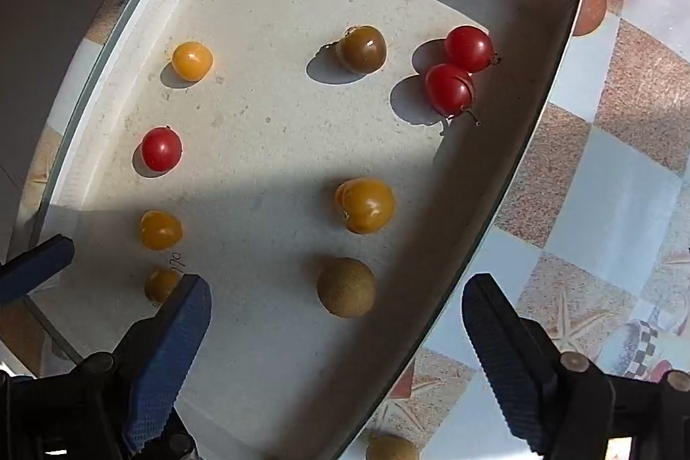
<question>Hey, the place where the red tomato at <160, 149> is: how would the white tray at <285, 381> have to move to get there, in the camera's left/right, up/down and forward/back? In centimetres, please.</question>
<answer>left: 6.2, then up: 11.9, then forward: 0.1</answer>
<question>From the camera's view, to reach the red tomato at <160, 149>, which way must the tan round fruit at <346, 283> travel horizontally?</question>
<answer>left</answer>
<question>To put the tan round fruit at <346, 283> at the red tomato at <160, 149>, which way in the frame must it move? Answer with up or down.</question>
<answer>up</answer>
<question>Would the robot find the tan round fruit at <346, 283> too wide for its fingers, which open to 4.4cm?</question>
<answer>no</answer>
